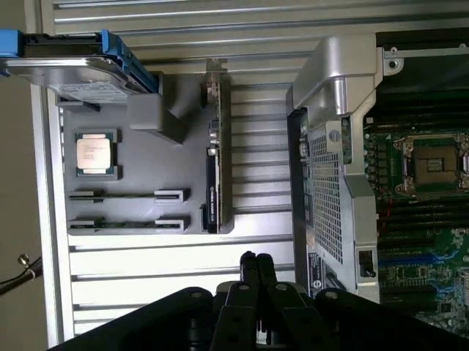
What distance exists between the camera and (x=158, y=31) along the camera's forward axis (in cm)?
37.6

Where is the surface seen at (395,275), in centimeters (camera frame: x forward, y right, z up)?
(36.2, 20.5, -12.4)

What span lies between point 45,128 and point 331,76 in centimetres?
36.2

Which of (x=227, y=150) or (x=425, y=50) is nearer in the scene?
(x=425, y=50)

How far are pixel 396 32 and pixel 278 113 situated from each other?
0.180 meters

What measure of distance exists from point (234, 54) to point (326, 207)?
231mm

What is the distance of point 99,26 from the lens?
14.82 inches

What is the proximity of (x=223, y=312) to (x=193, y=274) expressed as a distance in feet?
1.016

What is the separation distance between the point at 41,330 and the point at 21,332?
0.087m

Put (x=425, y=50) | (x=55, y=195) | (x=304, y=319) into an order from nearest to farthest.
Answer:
(x=304, y=319) → (x=425, y=50) → (x=55, y=195)

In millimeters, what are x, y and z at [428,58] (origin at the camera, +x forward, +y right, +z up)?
(215, 147, 91)

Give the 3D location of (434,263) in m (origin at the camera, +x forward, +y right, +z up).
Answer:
(0.359, 0.252, -0.106)

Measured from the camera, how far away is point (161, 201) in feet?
1.155

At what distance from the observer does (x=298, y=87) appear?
29.7 cm

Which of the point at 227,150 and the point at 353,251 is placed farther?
the point at 227,150

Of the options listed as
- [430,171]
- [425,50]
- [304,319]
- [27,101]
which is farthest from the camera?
[27,101]

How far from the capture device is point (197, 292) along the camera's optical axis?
10.3 centimetres

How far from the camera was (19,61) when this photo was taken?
0.725 ft

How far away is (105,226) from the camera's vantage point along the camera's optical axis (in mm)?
355

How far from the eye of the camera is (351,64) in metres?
0.208

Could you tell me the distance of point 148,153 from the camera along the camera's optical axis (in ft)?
1.208

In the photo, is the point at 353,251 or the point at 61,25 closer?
the point at 353,251

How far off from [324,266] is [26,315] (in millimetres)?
1473
